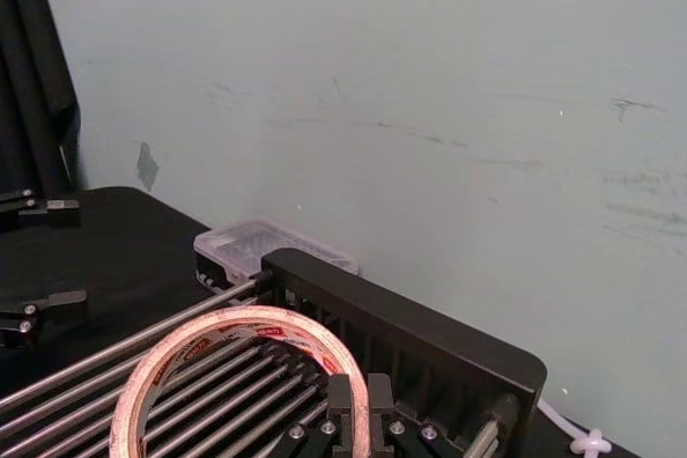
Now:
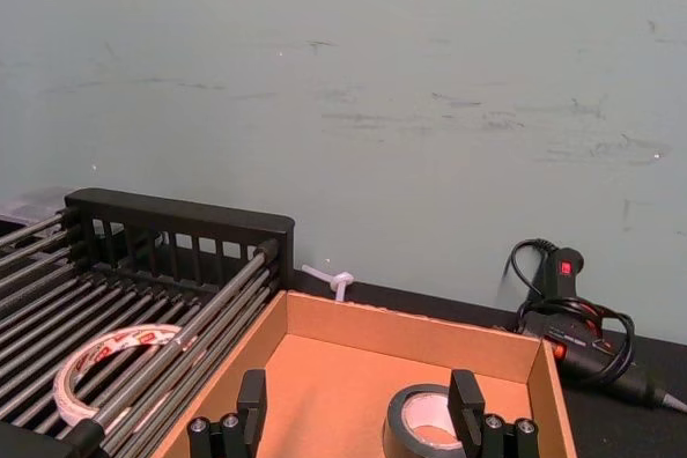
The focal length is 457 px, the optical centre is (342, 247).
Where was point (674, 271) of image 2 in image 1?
out of view
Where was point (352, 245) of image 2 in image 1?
[610, 387]
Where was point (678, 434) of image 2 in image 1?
out of view
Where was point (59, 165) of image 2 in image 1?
[266, 199]
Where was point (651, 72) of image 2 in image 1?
out of view
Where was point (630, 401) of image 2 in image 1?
out of view
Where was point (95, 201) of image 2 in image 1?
[292, 272]
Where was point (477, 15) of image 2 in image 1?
out of view
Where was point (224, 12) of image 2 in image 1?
[488, 50]
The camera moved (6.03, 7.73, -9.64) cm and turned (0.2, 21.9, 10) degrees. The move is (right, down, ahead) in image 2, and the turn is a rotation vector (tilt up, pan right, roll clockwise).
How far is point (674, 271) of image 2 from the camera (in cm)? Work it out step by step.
Same point in image 1: out of view, so can't triangulate
Depth ~ 37.1 cm
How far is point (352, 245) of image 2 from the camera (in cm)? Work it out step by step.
Same point in image 1: (610, 387)
Lens distortion: small
With the camera's turn undone = (610, 387) rotated by (-0.2, -21.9, -10) degrees = (428, 342)
Shift in y = 342 - 245 = 97 px
Pixels from centre = 342 - 247 = 95 px
Depth = (focal length * move down - pixels from centre * move ahead) / shift = (457 * 7.73 - 95 * (-9.64)) / 97 = (3532.61 - (-915.8)) / 97 = 4448.41 / 97 = 45.9 cm
